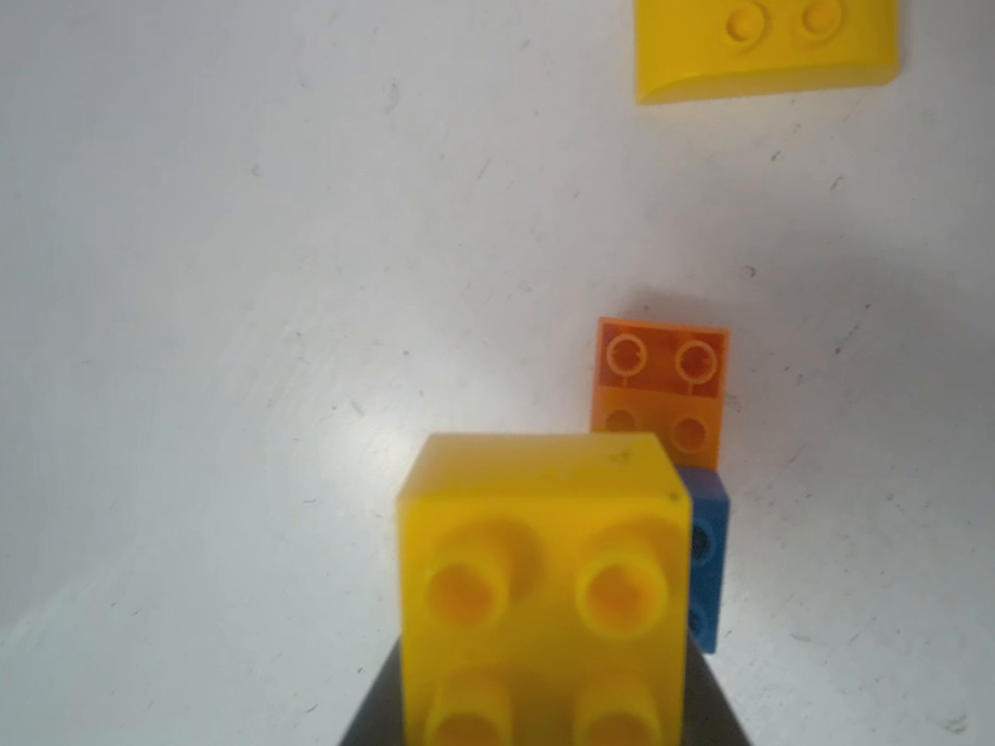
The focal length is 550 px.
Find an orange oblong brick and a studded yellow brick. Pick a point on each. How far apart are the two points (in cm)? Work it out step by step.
Orange oblong brick: at (656, 362), depth ≈ 13.3 cm
Studded yellow brick: at (765, 6), depth ≈ 12.2 cm
Difference in the image plane ≈ 7.8 cm
Depth difference = 13.3 − 12.2 = 1.1 cm
Distance = √(difference in the image plane² + depth difference²) = √(7.8² + 1.1²) = 7.9 cm
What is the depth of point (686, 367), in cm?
13.1
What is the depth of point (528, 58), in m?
0.151
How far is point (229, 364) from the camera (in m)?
0.173
